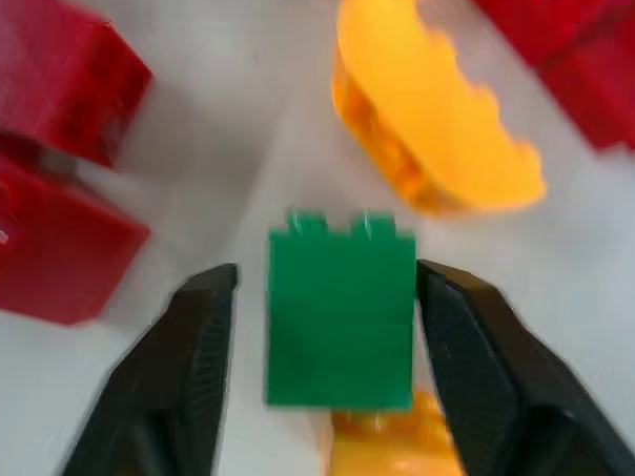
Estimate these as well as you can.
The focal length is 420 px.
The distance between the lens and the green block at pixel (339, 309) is 3.6 in.
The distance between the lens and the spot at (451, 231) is 4.6 in.
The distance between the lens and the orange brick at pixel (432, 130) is 3.5 in.
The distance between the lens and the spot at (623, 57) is 4.2 in.
